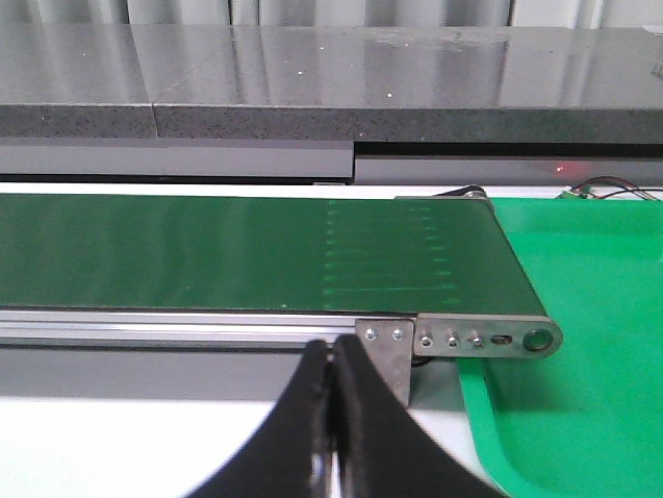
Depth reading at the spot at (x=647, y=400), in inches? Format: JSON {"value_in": 12.8}
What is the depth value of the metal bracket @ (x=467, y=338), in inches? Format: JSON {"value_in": 11.4}
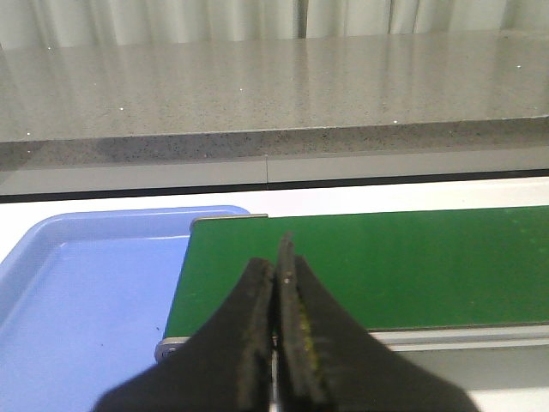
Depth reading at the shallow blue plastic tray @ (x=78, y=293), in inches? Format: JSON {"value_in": 17.4}
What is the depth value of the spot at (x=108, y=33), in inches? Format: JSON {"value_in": 41.0}
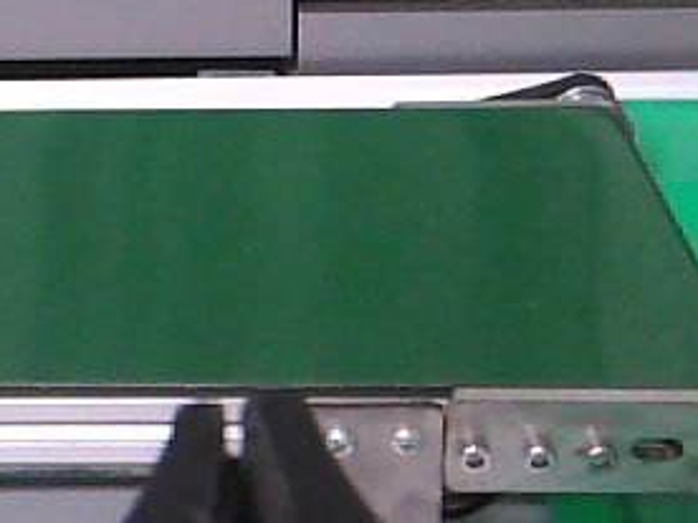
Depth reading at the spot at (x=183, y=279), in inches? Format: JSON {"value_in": 13.2}
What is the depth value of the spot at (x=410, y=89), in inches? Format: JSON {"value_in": 23.5}
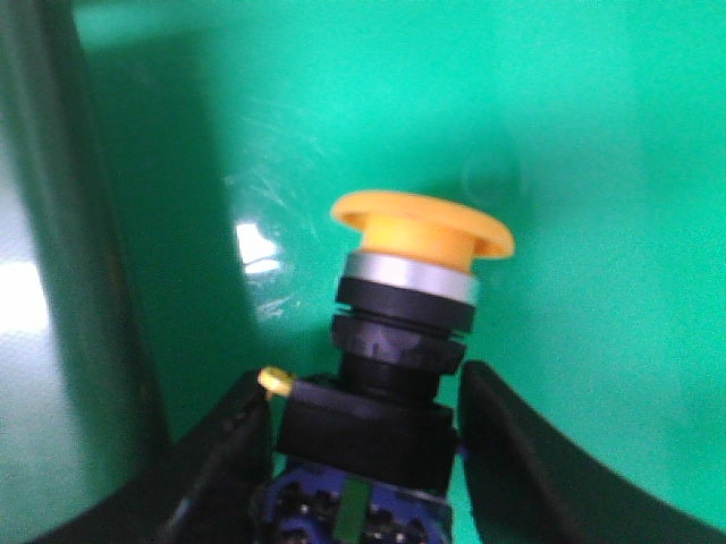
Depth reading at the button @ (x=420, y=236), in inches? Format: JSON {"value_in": 4.1}
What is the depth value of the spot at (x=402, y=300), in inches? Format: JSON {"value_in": 3.9}
